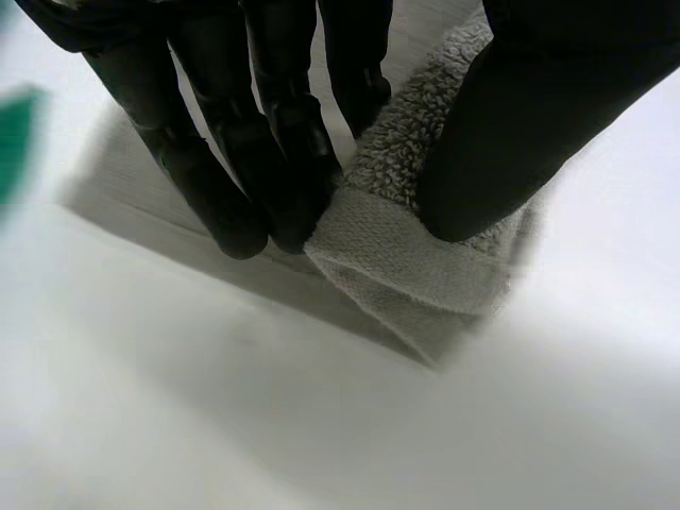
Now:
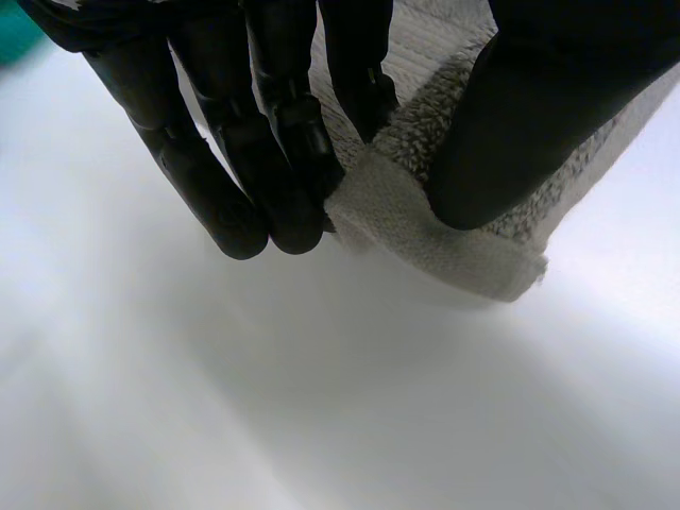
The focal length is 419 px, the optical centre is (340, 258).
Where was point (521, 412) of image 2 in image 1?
[565, 450]
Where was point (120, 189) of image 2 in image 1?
[129, 334]
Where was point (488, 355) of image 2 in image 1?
[519, 403]
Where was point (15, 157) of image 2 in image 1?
[15, 328]
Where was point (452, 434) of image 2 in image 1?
[509, 489]
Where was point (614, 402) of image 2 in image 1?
[645, 416]
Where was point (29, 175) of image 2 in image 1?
[33, 343]
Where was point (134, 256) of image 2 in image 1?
[160, 397]
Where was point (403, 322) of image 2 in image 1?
[433, 393]
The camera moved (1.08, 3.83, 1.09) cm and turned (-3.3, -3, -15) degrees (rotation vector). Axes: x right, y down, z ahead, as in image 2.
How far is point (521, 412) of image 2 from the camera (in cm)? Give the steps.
Same point in image 1: (565, 450)
Lens distortion: small
Without the rotation = (565, 450) rotated by (3.3, 3, 15) degrees = (532, 480)
Parallax in y = 480 - 412 = 68 px
Pixels from centre = 480 - 258 = 222 px
Depth = (focal length * move down - pixels from centre * move ahead) / parallax = (419 * 3.83 - 222 * 1.09) / 68 = (1604.77 - 241.98) / 68 = 1362.79 / 68 = 20.0 cm
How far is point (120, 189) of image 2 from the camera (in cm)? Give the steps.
Same point in image 1: (129, 334)
Lens distortion: small
Without the rotation = (129, 334) rotated by (3.3, 3, 15) degrees = (148, 256)
Parallax in y = 256 - 189 = 67 px
Pixels from centre = 256 - 258 = -2 px
Depth = (focal length * move down - pixels from centre * move ahead) / parallax = (419 * 3.83 - (-2) * 1.09) / 67 = (1604.77 - (-2.18)) / 67 = 1606.95 / 67 = 24.0 cm
